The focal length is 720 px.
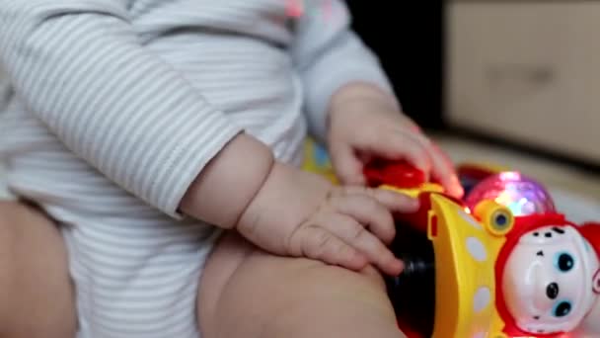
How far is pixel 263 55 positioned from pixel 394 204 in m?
0.20

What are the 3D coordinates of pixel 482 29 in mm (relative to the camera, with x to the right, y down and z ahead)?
(386, -296, 1529)

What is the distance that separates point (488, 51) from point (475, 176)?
0.95 m

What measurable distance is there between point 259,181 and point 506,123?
3.65ft

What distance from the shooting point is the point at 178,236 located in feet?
1.85

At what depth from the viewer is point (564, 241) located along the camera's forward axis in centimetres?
46

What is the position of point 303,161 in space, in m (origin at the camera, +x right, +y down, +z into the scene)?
(0.00, -0.01, 0.71)

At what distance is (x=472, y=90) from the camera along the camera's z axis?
5.22ft

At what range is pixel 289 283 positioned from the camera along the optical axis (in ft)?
1.53

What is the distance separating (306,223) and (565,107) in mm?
1006

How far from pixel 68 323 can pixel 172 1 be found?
0.27 meters

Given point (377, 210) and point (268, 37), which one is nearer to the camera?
point (377, 210)

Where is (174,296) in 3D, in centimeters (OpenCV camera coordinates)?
(-10, 10, 55)

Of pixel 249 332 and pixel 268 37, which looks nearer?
pixel 249 332

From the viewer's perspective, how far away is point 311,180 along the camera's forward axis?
53 cm

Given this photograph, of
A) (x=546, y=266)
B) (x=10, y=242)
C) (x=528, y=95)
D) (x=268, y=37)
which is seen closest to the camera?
(x=546, y=266)

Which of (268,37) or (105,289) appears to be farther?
(268,37)

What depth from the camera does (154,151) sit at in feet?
1.61

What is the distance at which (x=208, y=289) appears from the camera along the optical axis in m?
0.55

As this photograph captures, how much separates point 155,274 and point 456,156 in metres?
0.95

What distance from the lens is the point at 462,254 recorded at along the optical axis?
448mm

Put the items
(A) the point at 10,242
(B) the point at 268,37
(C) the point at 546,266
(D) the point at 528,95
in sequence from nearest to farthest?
(C) the point at 546,266 < (A) the point at 10,242 < (B) the point at 268,37 < (D) the point at 528,95

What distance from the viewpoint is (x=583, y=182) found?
4.06 feet
